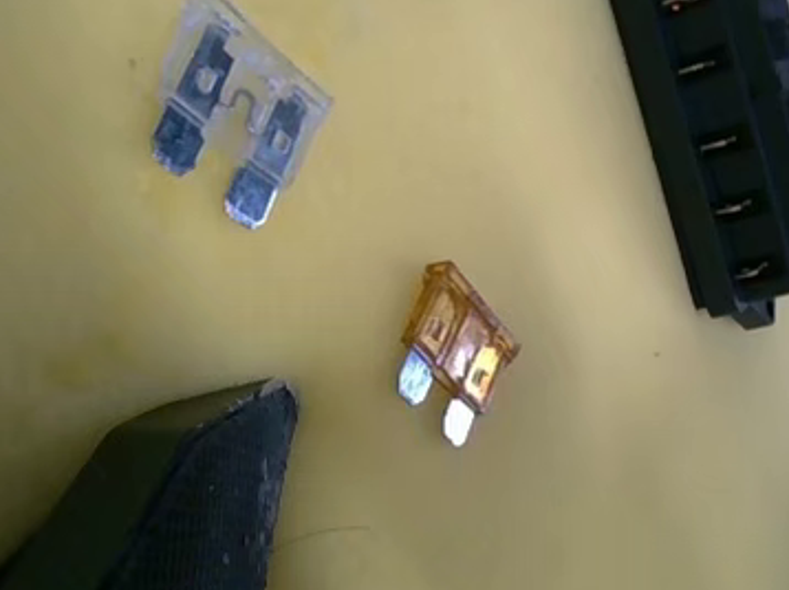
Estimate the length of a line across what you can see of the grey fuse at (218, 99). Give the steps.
Real size ≈ 1.8 cm
Edge pixels: (166, 60), (301, 163)
Size in pixels = sqrt((301 - 166)^2 + (163 - 60)^2) = 170 px
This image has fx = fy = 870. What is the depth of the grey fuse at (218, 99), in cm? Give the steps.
Depth = focal length * real size / size in pixels = 870 * 1.8 / 170 = 9.2 cm
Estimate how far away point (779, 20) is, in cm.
19.7
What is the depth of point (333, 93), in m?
0.109
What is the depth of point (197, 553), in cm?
7.1
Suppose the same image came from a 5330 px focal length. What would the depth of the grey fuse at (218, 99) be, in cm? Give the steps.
Depth = focal length * real size / size in pixels = 5330 * 1.8 / 170 = 56.4 cm
